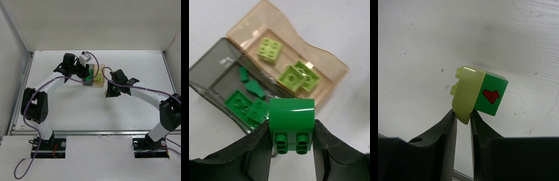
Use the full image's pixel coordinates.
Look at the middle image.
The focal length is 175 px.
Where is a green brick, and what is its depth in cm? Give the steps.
Position in the image: (291, 123)
Edges: (269, 126), (314, 126)
Size in the image = 314 − 269 = 45 px
Physical size ≈ 3.2 cm
Depth = focal length × physical size ÷ size in the image = 175 × 3.2 ÷ 45 = 12.4 cm
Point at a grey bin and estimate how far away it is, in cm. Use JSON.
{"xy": [202, 74], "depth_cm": 24.8}
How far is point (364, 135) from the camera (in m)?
0.296
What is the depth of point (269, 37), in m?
0.306
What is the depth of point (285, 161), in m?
0.279
